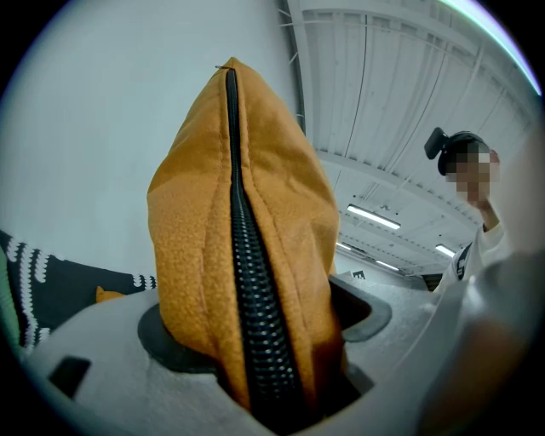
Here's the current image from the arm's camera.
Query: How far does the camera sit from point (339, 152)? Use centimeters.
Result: 181.5 centimeters from the camera.
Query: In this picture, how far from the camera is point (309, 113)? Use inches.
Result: Looks like 52.2 inches.
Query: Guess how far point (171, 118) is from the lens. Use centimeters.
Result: Around 40.7 centimeters.
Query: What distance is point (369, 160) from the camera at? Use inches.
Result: It's roughly 64.6 inches from the lens.
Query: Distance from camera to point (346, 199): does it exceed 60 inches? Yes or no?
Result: Yes
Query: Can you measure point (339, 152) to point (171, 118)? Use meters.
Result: My estimate is 2.153 meters.
